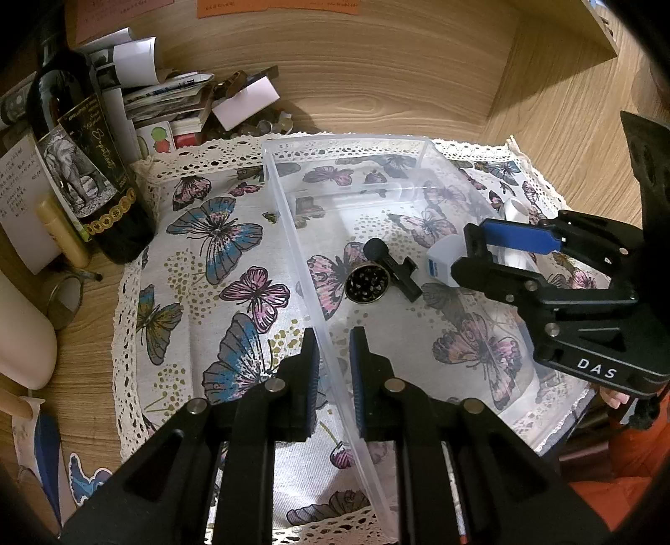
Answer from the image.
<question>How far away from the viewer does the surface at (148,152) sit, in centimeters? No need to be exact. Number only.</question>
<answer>19</answer>
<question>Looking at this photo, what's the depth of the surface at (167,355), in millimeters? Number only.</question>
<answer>147</answer>
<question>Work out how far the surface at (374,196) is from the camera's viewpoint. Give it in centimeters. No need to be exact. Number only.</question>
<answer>26</answer>
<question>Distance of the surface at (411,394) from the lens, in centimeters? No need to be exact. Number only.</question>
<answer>7</answer>
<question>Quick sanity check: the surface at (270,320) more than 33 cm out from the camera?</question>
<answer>no</answer>
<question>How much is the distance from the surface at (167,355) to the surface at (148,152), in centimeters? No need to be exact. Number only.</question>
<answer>20</answer>
